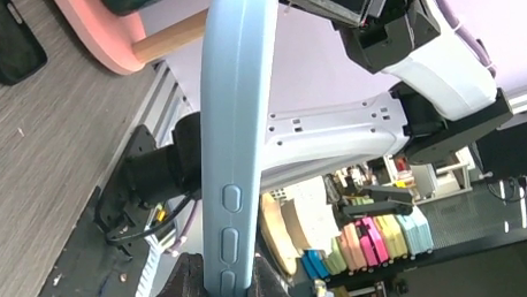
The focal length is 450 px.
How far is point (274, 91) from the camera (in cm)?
79.0
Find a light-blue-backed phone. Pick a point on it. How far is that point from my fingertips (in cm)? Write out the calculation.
Where the fingertips would meet: at (224, 260), depth ≈ 14.9 cm
Light-blue-backed phone: at (242, 13), depth ≈ 7.7 cm
Ahead = object depth − fingertip depth = 7.7 − 14.9 = -7.2 cm
Right of the fingertips ≈ 0.5 cm
Down from the fingertips ≈ -5.1 cm
Straight-line distance = √(ahead² + right² + down²) = √((-7.2)² + 0.5² + (-5.1)²) = 8.8 cm
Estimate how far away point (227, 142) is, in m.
0.09
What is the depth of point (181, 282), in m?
0.11
